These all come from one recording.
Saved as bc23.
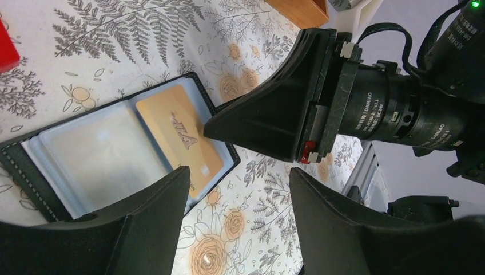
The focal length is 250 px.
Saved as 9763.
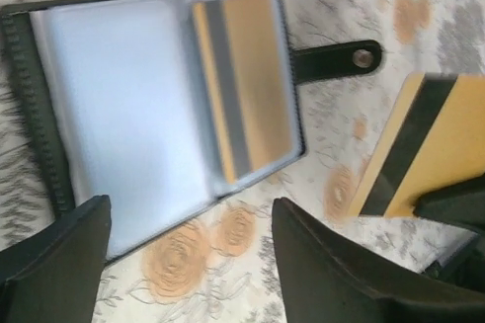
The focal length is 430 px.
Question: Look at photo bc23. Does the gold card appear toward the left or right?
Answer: Left

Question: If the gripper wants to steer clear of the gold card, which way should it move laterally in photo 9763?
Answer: Left

